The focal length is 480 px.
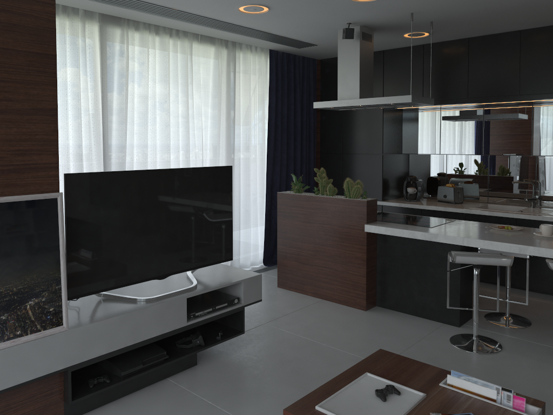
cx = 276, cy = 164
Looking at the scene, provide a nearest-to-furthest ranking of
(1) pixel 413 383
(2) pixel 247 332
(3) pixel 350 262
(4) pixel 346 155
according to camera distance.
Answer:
(1) pixel 413 383
(2) pixel 247 332
(3) pixel 350 262
(4) pixel 346 155

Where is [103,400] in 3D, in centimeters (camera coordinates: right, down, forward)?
(-96, 130, 264)

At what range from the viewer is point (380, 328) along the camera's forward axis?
3741 mm

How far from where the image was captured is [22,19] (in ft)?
7.46

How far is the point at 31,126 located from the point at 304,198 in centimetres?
271

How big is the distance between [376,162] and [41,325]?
421cm

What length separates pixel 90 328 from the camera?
2.51 meters

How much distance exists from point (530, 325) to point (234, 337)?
2351mm

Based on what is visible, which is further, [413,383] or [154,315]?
[154,315]

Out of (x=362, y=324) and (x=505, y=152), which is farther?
(x=505, y=152)

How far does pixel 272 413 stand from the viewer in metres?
2.57

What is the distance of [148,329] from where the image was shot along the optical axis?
2775mm

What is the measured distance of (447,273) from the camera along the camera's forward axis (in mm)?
3667

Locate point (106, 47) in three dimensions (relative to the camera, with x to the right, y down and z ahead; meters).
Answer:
(-1.49, -1.02, 4.16)

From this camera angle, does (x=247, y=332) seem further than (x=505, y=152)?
No

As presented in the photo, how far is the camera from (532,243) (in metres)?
3.31

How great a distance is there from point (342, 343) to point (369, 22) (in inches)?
109

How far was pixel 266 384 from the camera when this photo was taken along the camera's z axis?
288cm

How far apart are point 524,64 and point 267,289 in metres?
3.33

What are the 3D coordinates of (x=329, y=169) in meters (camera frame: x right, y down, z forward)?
(0.69, 0.07, 6.21)

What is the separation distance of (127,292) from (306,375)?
4.10ft

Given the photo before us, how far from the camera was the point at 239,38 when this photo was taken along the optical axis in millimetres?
5008

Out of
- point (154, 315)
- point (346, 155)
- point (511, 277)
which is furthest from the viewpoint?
point (346, 155)
